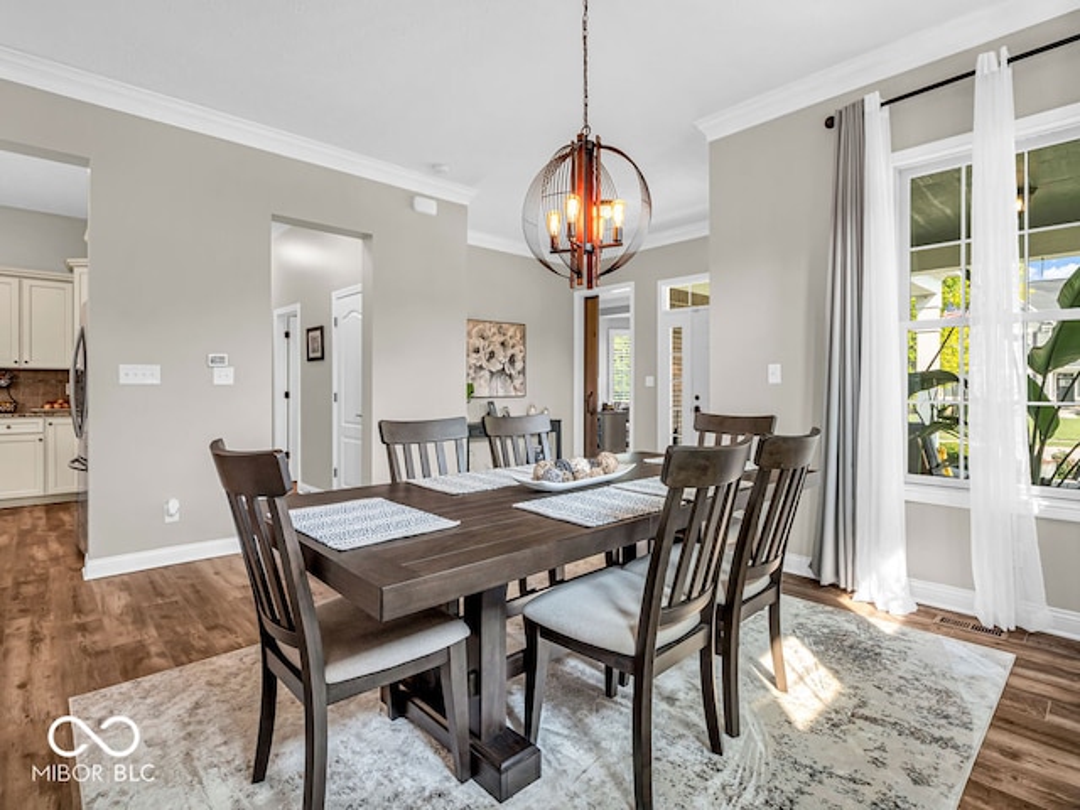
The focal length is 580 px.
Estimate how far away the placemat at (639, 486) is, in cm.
218.6
